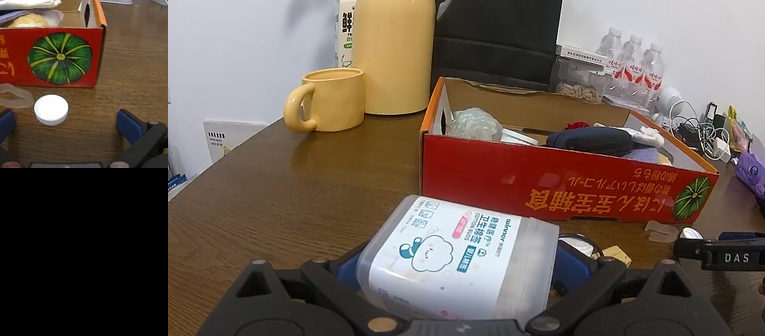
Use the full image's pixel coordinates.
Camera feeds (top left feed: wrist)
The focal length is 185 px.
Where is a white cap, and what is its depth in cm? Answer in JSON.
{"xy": [51, 109], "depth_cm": 15.9}
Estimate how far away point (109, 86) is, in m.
0.197
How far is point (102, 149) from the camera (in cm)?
13.8
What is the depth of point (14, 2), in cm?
18.8
